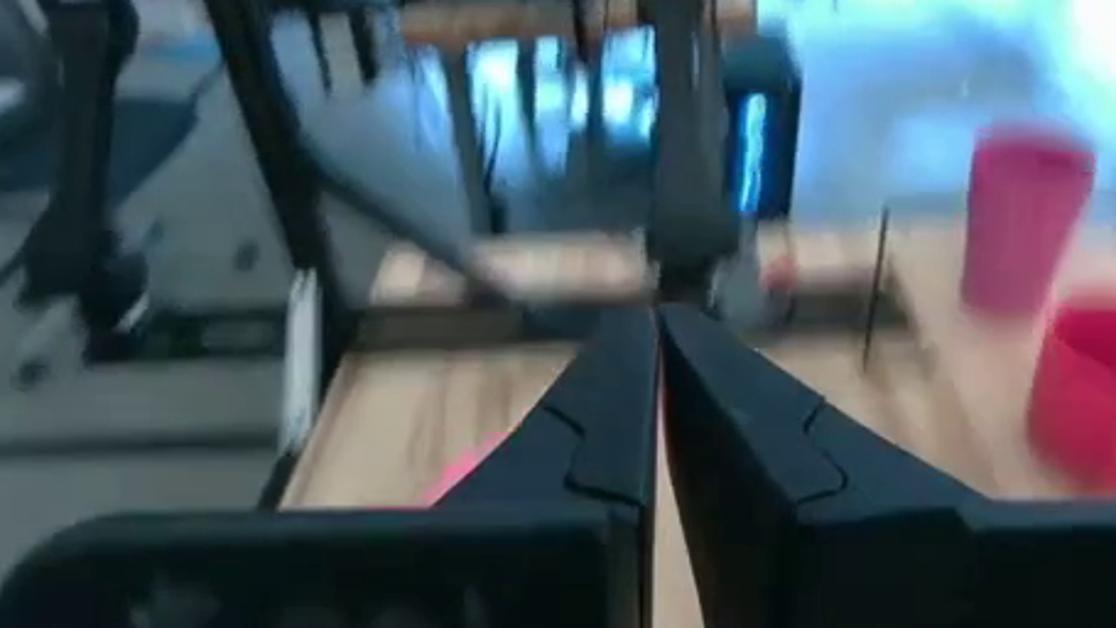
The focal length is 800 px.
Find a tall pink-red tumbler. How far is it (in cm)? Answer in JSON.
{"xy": [1033, 165], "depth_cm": 55.3}
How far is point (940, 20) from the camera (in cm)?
368.3
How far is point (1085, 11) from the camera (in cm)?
365.9
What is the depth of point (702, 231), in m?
0.740
